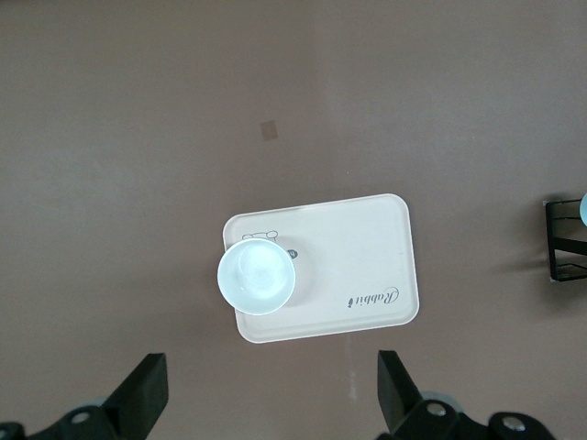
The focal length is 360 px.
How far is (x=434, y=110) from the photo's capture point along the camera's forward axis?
0.567 meters

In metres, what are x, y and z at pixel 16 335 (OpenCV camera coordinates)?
(-0.485, 0.193, 0.613)

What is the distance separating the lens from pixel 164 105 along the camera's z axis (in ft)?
1.891

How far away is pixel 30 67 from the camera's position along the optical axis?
0.577 meters

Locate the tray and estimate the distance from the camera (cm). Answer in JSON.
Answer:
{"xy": [367, 229], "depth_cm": 58.2}

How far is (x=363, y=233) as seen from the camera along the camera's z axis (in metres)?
0.583

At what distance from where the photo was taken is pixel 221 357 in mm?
606

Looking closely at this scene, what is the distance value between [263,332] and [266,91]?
0.397 metres

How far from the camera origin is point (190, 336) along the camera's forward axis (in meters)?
0.605

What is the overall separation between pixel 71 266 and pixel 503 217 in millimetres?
727

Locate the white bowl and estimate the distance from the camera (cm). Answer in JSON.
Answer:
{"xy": [257, 276], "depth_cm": 58.0}

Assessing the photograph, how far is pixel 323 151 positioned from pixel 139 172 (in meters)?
0.305

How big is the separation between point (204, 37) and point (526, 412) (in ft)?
2.703

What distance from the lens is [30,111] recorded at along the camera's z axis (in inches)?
22.95

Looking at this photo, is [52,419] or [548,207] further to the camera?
[52,419]

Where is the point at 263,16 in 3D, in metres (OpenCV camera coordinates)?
(-0.052, -0.330, 0.560)

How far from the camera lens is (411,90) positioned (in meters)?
0.565

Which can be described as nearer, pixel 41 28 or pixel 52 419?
pixel 41 28
